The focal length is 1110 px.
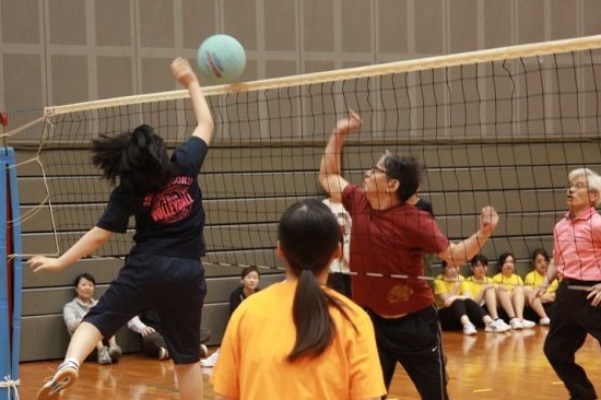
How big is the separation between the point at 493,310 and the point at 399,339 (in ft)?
27.9

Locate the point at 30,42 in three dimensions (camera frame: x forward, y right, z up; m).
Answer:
(11.99, -2.92, 1.71)

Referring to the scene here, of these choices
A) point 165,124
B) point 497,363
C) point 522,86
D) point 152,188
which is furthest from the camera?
point 522,86

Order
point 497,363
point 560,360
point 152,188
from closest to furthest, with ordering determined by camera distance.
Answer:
1. point 152,188
2. point 560,360
3. point 497,363

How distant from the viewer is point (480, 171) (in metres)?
14.5

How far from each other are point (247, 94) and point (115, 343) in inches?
139

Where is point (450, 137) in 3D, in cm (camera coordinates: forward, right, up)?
(1424, 191, 80)

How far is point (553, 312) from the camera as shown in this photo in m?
7.48

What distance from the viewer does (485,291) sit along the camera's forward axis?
13.8 meters

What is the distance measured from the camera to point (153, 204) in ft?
17.2

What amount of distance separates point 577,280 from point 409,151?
6834mm

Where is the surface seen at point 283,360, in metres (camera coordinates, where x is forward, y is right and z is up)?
(2.77, -0.04, -0.40)

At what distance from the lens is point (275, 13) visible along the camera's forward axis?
43.8 feet

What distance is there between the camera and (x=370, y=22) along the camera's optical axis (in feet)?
45.8

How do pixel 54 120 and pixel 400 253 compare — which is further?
pixel 54 120

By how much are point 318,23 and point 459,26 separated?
2062 mm

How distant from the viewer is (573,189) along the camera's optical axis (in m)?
7.33

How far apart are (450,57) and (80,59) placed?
710cm

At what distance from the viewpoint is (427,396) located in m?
5.39

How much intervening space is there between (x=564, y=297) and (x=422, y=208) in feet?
6.54

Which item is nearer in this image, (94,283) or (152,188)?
(152,188)

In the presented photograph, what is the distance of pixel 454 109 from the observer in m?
14.5

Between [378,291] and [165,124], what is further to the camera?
[165,124]
